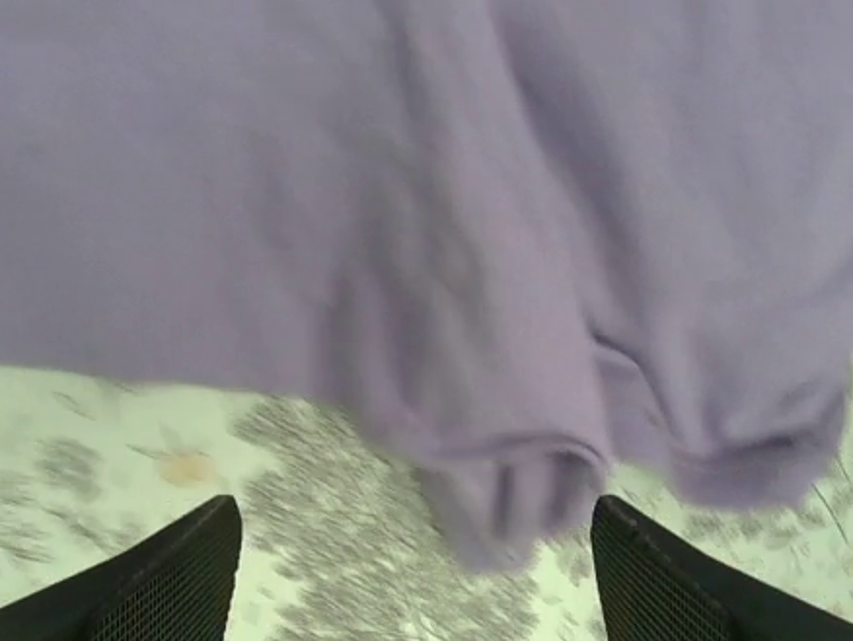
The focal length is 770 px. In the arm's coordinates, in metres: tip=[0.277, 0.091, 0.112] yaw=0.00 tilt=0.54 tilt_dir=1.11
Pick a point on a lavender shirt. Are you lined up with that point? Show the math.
Lavender shirt: at (561, 209)
Where the gripper would land: (334, 353)
Offset right in the picture: about 0.073 m
Offset up in the picture: about 0.042 m
Picture right, in the arm's axes = (cos(yaw), sin(yaw)) = (cos(0.00), sin(0.00)) = (1.000, 0.000)
Picture up, in the arm's axes = (-sin(yaw), cos(yaw)) = (0.000, 1.000)
Move = offset right * picture right + offset up * picture up = 0.073 * (1.000, 0.000) + 0.042 * (0.000, 1.000) = (0.073, 0.042) m
New position = tip + move = (0.277, 0.091) + (0.073, 0.042) = (0.350, 0.133) m
Length of the move = sqrt(0.073^2 + 0.042^2) = 0.084 m
Lined up (within 0.02 m)? 0.084 >= 0.02, so no
